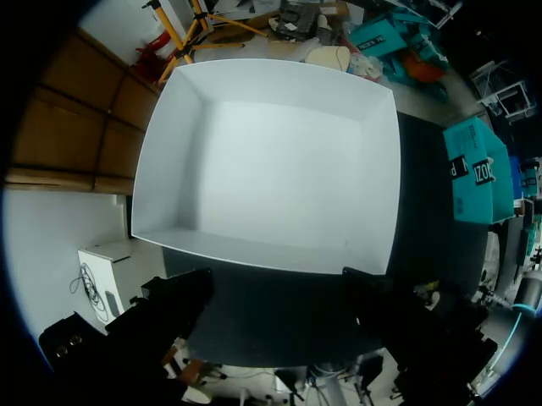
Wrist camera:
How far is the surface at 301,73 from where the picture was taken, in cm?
roughly 22.2 cm
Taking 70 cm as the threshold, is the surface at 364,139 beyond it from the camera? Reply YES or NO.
NO
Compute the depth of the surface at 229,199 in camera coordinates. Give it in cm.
roughly 34.0 cm
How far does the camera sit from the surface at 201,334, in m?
roughly 0.348 m
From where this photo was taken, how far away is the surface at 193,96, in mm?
roughly 291 mm
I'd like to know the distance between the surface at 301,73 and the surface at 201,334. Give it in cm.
roughly 60.2 cm
